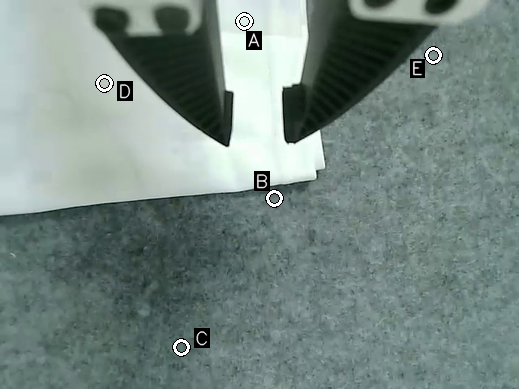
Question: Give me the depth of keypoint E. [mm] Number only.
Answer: 218

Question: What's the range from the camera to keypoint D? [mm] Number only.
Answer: 204

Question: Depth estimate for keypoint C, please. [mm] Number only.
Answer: 203

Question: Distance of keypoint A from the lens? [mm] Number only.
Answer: 210

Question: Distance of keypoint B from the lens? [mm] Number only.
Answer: 209

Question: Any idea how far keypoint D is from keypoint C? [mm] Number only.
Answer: 153

